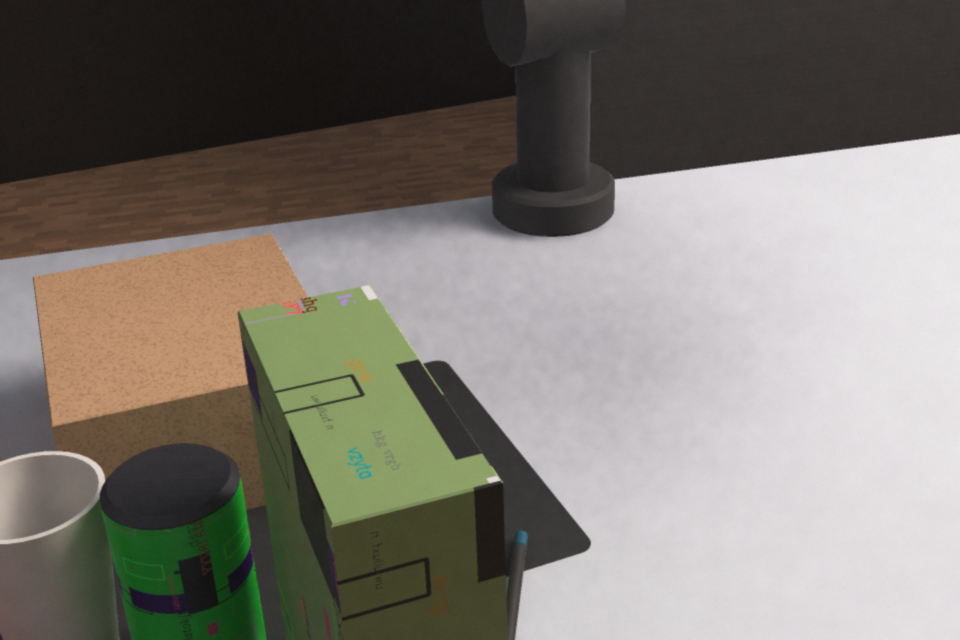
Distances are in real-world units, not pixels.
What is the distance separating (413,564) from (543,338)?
0.52 meters

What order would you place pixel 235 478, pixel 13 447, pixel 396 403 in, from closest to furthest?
pixel 396 403
pixel 235 478
pixel 13 447

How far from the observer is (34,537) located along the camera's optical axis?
22.03 inches

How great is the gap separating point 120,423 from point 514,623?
25.1cm

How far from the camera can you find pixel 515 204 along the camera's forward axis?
1.08m

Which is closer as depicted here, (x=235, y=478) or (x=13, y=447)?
(x=235, y=478)

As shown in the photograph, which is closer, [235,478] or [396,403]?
[396,403]

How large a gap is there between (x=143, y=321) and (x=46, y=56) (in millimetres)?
2235

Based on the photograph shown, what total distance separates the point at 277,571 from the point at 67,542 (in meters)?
0.10

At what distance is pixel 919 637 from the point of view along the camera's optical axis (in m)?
0.63

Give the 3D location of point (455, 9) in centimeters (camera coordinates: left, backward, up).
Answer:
(6.4, -312.9, 81.3)

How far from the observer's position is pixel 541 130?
3.468 ft

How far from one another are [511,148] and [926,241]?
1.97 meters

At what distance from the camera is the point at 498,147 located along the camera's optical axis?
2.97m

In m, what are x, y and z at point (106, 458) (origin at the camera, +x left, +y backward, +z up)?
(0.216, -0.692, -0.080)

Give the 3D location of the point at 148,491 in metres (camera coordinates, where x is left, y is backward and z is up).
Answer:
(0.156, -0.561, -0.081)

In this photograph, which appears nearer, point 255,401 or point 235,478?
point 255,401

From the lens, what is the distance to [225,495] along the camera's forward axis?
1.839ft

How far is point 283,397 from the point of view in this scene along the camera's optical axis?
1.514 feet

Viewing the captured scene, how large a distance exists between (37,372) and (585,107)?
0.51m

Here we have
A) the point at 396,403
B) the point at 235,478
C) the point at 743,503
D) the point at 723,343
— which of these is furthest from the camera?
the point at 723,343

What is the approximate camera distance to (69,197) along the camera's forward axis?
277.2 cm

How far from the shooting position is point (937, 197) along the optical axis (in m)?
1.13
